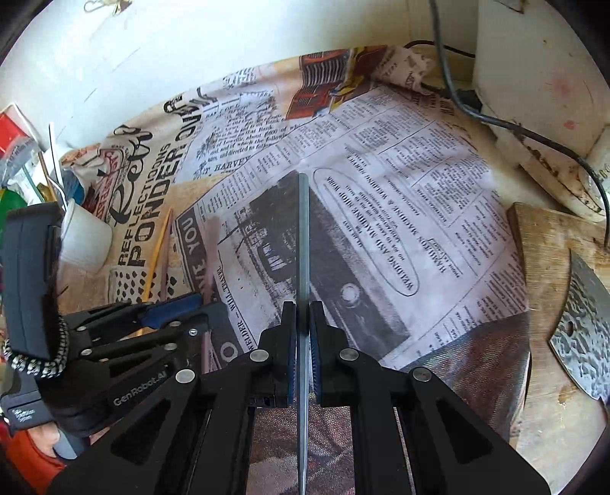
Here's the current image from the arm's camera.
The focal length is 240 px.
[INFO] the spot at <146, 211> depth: 26.5 cm
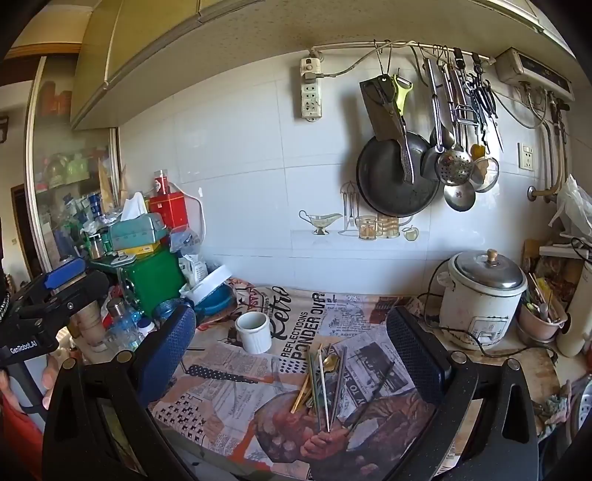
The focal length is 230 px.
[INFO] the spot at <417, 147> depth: 46.3 cm
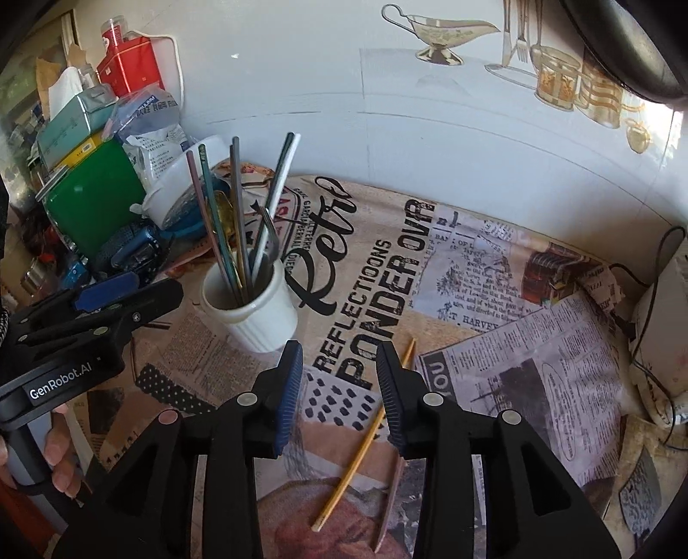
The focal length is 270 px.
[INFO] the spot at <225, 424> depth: 6.6 cm
